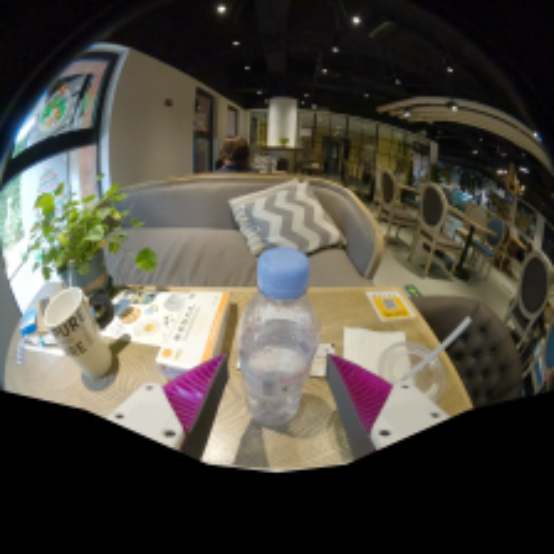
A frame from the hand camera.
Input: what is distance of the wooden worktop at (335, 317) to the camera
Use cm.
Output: The depth is 40.3 cm.
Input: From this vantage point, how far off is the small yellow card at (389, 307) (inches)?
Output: Approximately 17.1 in.
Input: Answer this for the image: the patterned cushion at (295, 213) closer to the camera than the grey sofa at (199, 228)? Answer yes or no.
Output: Yes.
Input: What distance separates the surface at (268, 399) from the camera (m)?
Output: Roughly 0.162 m from the viewpoint.
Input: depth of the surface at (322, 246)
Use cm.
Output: 108.1 cm, roughly.
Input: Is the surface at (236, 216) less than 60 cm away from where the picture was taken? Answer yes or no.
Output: No.
